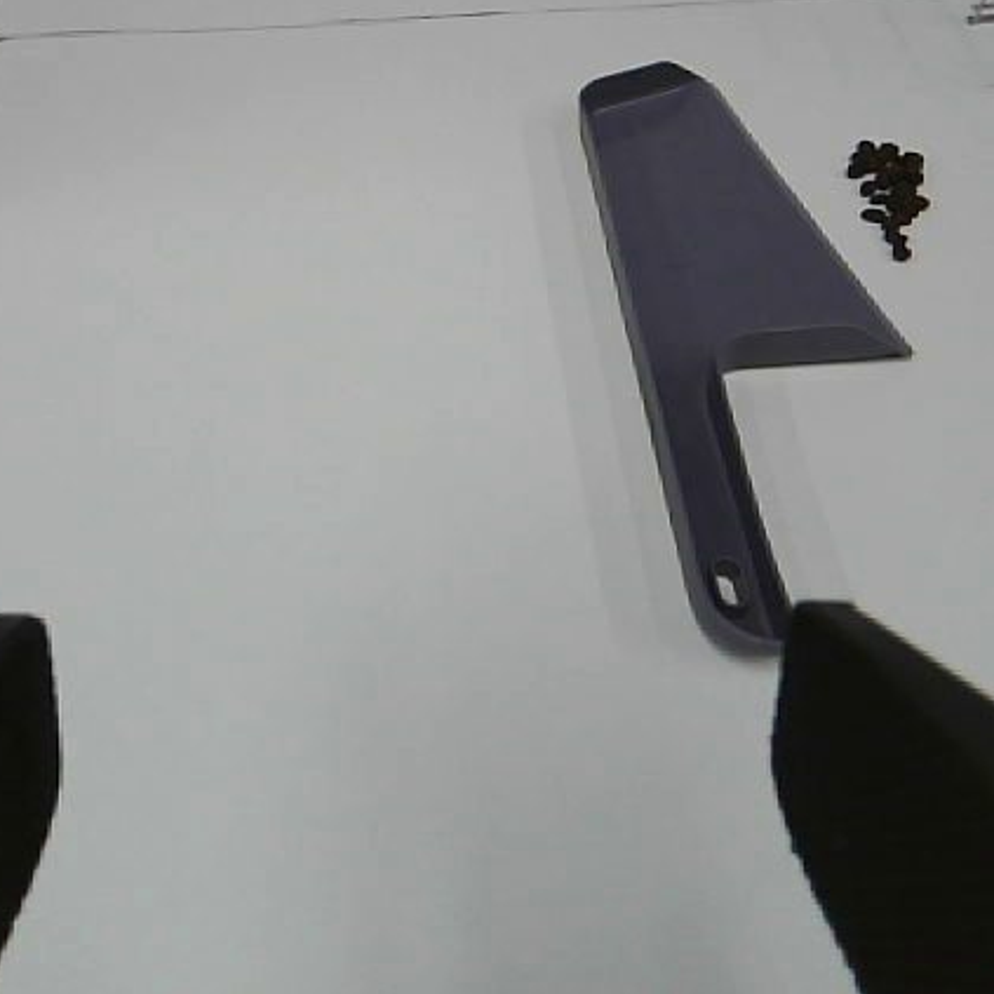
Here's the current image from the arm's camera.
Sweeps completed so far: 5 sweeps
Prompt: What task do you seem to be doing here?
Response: You seem to be about to clean up some small debris from a white surface.

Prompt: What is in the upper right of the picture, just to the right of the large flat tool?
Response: It is a small pile of dark brown, bean-like pieces.

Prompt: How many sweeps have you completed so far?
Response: You have completed 5 sweeps so far.

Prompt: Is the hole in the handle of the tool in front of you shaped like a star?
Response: No, the hole in the handle is an elongated oval slot.

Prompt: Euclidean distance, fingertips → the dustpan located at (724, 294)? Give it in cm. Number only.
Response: 41.2

